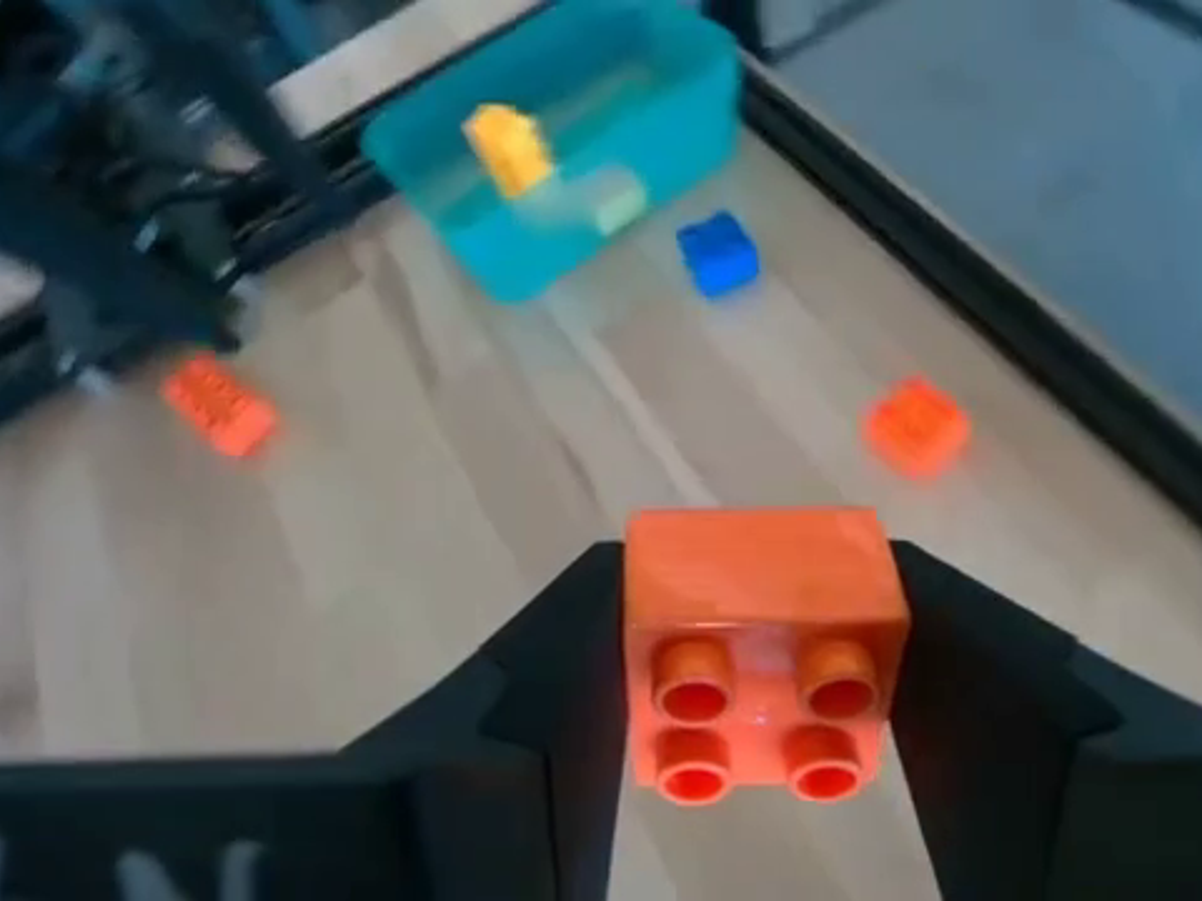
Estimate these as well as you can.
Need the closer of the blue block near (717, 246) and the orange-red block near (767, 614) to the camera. The orange-red block
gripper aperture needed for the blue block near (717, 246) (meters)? Approx. 0.036 m
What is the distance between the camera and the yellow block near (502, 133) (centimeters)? Approx. 43.3 cm
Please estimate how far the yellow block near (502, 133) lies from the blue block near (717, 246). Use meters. Approx. 0.131 m
